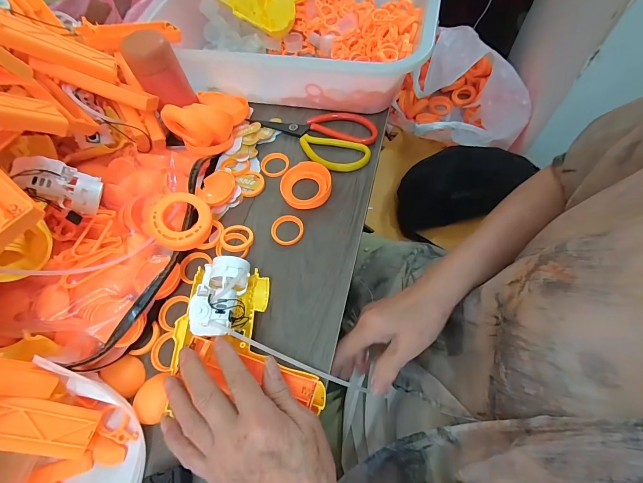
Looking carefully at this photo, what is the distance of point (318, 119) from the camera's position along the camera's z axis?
41.0 cm

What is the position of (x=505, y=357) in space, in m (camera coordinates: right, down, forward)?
(0.120, 0.076, 0.203)

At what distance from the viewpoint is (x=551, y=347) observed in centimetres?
18.1

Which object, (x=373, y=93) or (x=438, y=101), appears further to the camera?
(x=438, y=101)

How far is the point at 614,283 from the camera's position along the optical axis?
0.167m

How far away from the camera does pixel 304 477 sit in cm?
19.6

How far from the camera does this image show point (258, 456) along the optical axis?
19.6 centimetres

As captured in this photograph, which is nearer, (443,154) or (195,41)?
(195,41)

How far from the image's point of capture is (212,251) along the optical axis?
33.7cm

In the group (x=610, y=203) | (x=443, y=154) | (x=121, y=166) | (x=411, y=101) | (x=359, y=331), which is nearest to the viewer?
(x=610, y=203)

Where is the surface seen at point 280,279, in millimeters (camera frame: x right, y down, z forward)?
(-41, 38, 317)

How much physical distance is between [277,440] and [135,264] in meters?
0.213

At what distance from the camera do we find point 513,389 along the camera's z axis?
0.625ft

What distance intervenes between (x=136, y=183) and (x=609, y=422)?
1.382 feet

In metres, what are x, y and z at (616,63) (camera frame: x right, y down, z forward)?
(0.421, -0.254, 0.442)

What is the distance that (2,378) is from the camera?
0.695 feet

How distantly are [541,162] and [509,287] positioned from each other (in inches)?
18.44

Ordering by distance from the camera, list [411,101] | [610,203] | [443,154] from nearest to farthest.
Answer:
[610,203] < [443,154] < [411,101]

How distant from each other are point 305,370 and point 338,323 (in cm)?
5.5

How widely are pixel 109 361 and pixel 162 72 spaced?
0.988 feet

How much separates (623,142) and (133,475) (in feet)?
1.446

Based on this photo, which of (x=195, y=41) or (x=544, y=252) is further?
(x=195, y=41)

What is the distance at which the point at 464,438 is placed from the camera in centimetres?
21.4
